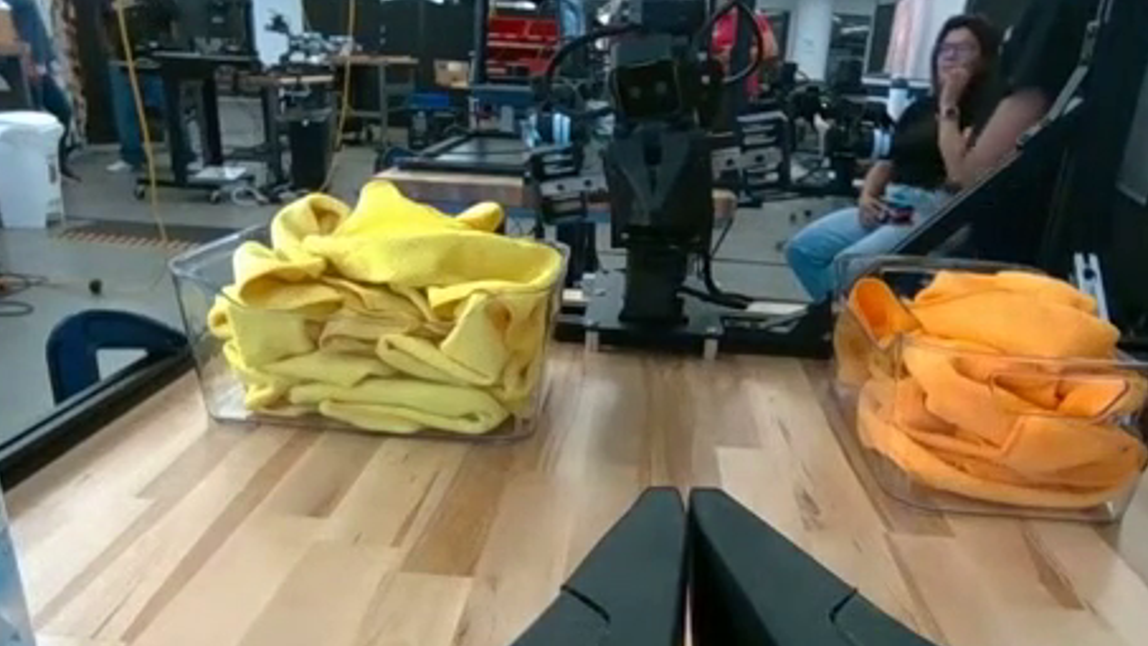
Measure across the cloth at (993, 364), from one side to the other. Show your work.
True span ≈ 14.9 cm
Edges: (993, 274), (993, 500)
Apparent span = 500 - 274 = 226 px
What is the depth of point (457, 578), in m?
0.408
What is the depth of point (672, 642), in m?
0.067
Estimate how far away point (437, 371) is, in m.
0.545
